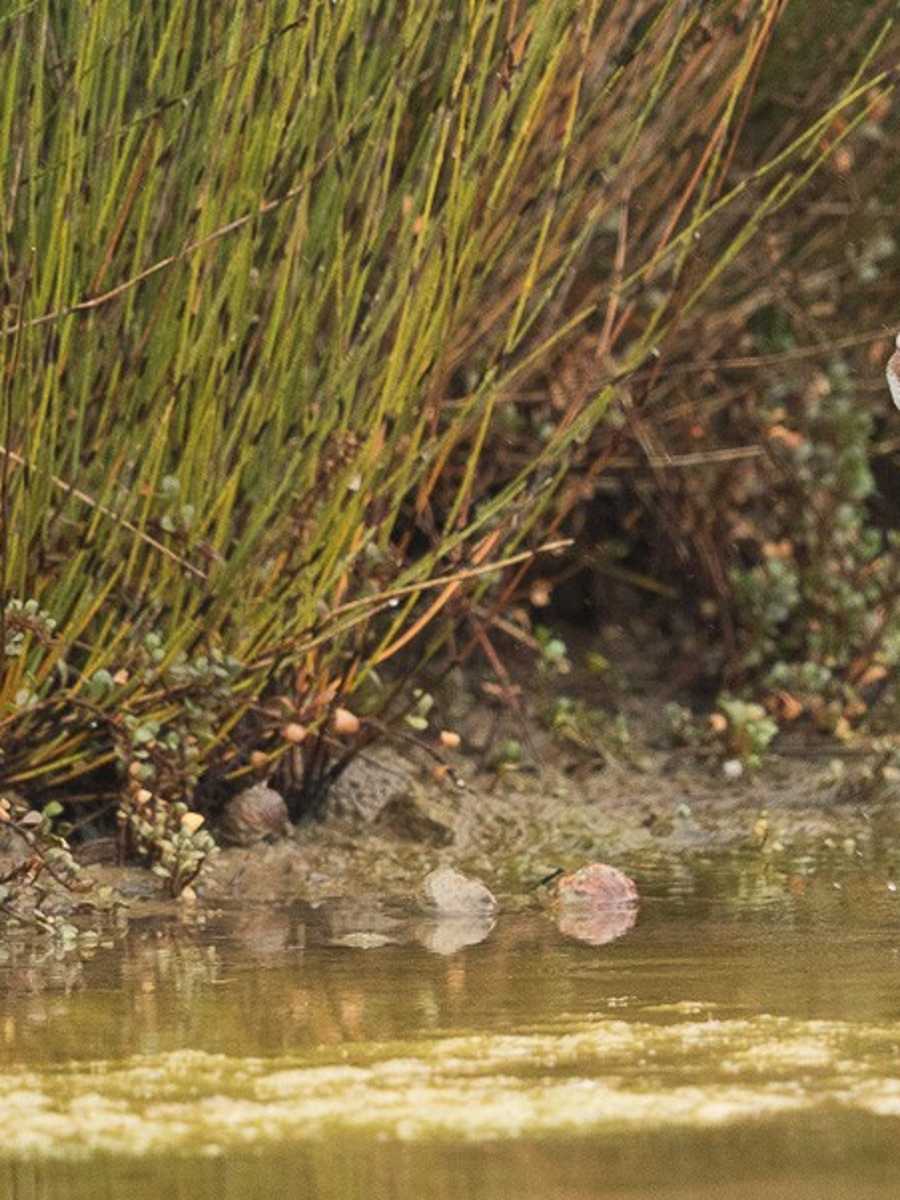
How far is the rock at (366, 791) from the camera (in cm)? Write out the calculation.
Opposite edges: (328, 823), (401, 755)
Real size ~ 23.9 cm
Apparent size = sqrt((401 - 328)**2 + (823 - 755)**2) = 100 px
Focal length ~ 5880 px
Distance = focal length * real size / apparent size = 5880 * 23.9 / 100 = 1405.3 cm
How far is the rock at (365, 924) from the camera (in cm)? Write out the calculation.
Opposite edges: (321, 923), (408, 923)
Real size ~ 17.7 cm
Apparent size = 408 - 321 = 87 px
Distance = focal length * real size / apparent size = 5880 * 17.7 / 87 = 1196.3 cm
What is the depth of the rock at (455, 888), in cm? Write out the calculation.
Opposite edges: (423, 880), (496, 913)
Real size ~ 16.8 cm
Apparent size = sqrt((496 - 423)**2 + (913 - 880)**2) = 80 px
Distance = focal length * real size / apparent size = 5880 * 16.8 / 80 = 1234.8 cm
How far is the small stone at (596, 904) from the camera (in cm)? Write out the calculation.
Opposite edges: (552, 904), (639, 904)
Real size ~ 18.3 cm
Apparent size = 639 - 552 = 87 px
Distance = focal length * real size / apparent size = 5880 * 18.3 / 87 = 1236.8 cm
